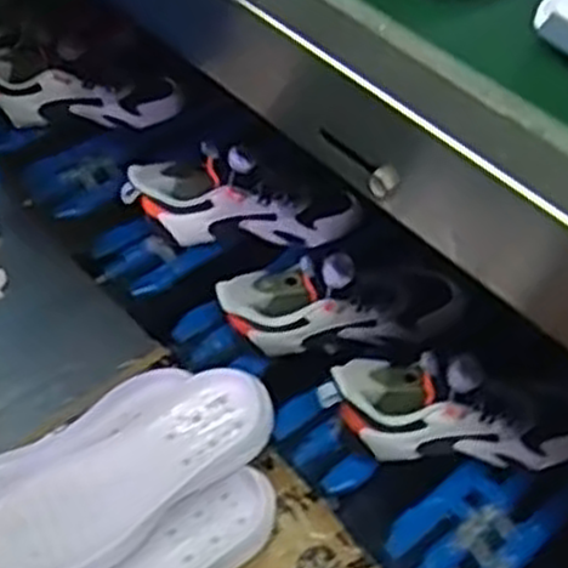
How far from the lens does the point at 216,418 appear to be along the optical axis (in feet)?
2.339

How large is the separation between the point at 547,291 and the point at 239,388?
0.955 feet

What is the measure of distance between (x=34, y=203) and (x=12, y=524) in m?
0.394

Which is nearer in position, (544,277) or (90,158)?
(544,277)

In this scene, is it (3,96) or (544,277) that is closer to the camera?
(544,277)

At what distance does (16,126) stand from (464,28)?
2.125ft

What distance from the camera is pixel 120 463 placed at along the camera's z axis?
70.9cm

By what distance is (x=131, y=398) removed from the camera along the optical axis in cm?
75.5

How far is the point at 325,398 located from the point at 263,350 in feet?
0.329

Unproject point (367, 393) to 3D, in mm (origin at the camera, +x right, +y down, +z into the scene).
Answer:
(66, 87, 737)

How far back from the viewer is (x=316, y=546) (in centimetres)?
70.7

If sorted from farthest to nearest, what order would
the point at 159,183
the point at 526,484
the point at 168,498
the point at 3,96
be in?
1. the point at 3,96
2. the point at 159,183
3. the point at 526,484
4. the point at 168,498

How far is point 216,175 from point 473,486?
0.367 meters

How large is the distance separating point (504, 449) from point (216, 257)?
352 mm

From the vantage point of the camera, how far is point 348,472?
785mm

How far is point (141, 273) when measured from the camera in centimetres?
93.6

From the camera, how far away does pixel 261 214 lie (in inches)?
35.56

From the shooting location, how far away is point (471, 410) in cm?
73.1

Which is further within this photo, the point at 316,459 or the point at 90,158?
the point at 90,158

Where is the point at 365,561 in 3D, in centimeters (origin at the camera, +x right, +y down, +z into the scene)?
(6.1, 20.4, 69.7)

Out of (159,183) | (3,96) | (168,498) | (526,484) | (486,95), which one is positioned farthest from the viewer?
(3,96)

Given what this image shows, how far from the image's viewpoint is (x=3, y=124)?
3.447ft

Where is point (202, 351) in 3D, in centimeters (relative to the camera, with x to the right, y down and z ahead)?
(-7.3, 6.0, 84.8)
